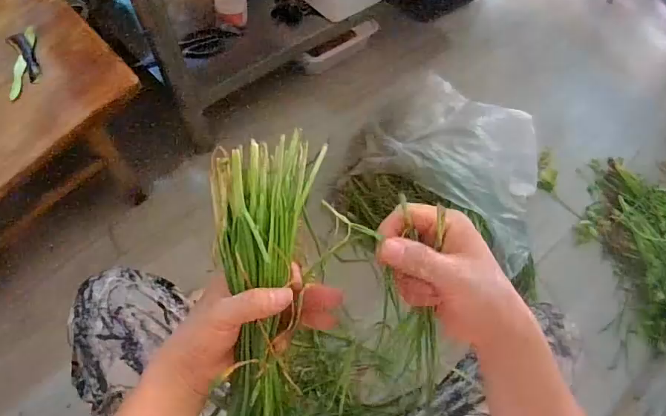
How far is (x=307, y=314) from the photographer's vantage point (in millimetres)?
867

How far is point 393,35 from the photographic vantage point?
1.15 metres

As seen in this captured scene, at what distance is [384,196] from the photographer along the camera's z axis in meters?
0.93

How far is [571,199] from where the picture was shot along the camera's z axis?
1037mm

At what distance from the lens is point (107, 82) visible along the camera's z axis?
2.100ft

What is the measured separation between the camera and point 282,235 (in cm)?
33.3

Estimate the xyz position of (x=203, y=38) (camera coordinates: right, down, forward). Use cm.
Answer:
(-25.9, -37.6, 91.5)

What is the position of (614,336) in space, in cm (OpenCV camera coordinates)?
(70.7, 26.4, 93.2)

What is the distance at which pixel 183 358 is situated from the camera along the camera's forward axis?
0.32m

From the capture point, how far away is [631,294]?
37.56 inches

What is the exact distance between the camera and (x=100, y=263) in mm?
901
